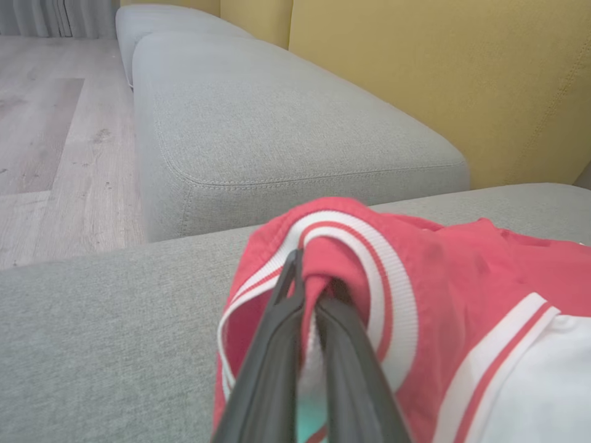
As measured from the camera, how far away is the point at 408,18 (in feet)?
2.37

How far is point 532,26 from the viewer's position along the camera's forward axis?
49.2cm

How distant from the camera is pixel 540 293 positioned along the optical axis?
0.17m

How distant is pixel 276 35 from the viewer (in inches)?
53.69

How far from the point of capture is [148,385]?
0.13 metres

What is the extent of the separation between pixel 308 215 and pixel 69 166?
1.13 meters

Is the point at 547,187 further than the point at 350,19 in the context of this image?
No

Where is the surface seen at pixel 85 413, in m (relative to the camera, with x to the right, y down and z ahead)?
(-0.086, 0.079, 0.120)

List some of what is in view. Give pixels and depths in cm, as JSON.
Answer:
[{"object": "mustard-yellow sofa backrest", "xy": [468, 80], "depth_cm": 60.1}, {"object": "pale wooden plank floor", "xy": [7, 154], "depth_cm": 97.4}]

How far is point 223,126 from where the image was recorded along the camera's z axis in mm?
448

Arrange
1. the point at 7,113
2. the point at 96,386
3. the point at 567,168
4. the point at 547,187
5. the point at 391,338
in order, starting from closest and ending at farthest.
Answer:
the point at 391,338
the point at 96,386
the point at 547,187
the point at 567,168
the point at 7,113

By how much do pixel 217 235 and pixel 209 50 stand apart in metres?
0.80

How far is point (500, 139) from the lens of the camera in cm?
56.4

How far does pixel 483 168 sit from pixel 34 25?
11.092ft

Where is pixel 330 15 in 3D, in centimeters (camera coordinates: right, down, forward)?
(11.6, -68.8, 101.2)

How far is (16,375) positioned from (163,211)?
275mm

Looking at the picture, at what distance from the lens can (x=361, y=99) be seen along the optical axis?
0.65m

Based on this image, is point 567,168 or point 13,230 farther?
point 13,230
